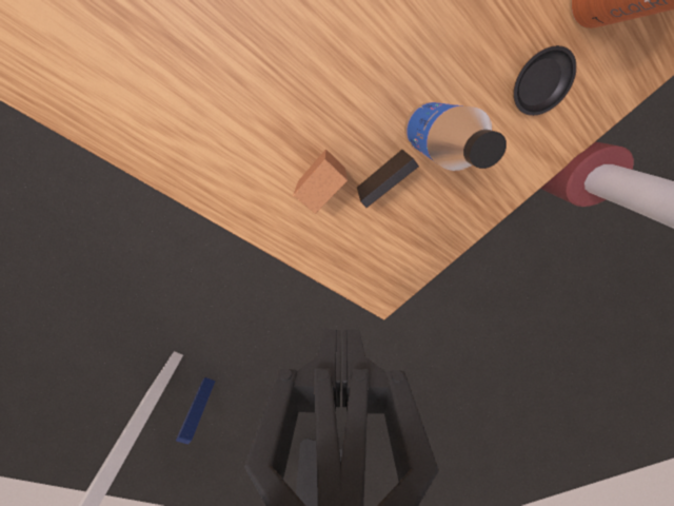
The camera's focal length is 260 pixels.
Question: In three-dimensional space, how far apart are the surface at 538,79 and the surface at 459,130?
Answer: 20.7 centimeters

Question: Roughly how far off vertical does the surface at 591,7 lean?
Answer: 0 deg

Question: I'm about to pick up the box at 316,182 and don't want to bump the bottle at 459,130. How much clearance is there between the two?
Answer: 9.5 centimeters

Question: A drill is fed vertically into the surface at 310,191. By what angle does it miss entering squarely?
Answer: 0 deg

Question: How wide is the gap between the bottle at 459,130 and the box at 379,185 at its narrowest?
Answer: 1.1 centimeters

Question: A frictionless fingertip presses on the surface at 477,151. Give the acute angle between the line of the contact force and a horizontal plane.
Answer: 89 deg

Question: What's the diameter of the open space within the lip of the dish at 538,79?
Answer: 6.6 centimeters

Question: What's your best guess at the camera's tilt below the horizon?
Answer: 58 deg

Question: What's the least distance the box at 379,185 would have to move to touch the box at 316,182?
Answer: 3.3 centimeters

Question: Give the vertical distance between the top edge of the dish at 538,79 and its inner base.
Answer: 0.9 centimeters

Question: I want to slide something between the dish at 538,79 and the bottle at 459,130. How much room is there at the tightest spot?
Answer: 8.0 centimeters

